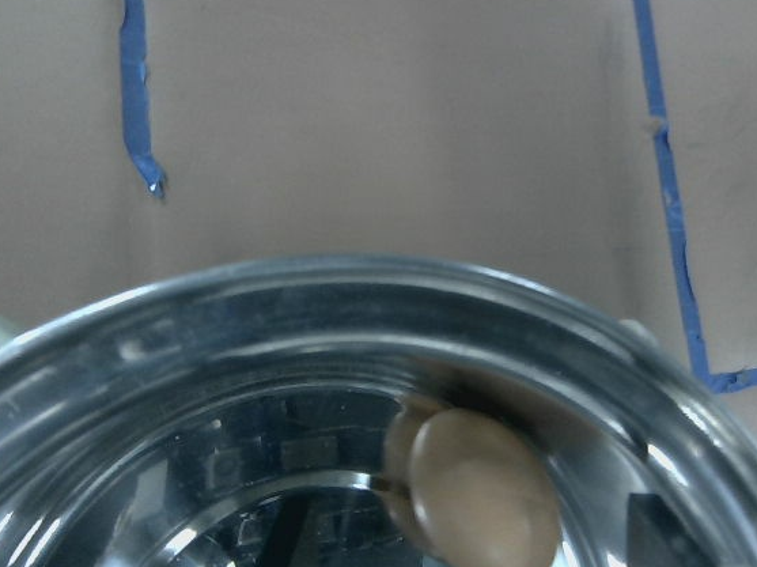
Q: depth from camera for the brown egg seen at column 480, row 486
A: 18.4cm
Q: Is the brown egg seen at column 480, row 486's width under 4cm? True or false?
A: false
